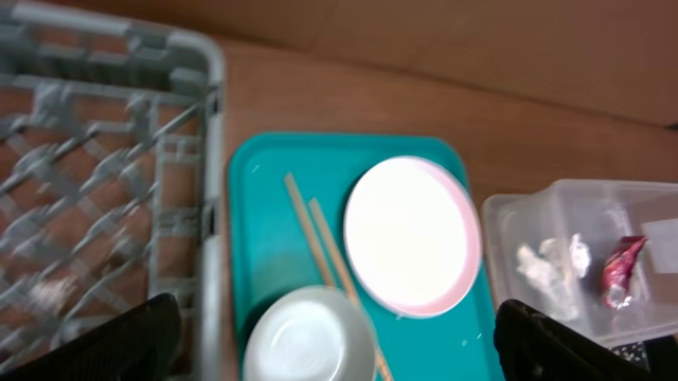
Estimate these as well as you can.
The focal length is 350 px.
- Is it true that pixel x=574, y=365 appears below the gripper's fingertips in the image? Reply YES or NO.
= YES
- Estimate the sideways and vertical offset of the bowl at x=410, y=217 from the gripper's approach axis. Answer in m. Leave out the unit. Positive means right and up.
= [0.09, -0.14]
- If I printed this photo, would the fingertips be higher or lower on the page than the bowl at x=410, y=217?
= lower
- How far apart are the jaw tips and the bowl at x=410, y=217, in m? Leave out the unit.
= 0.34
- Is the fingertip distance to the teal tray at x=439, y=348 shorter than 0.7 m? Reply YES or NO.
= YES
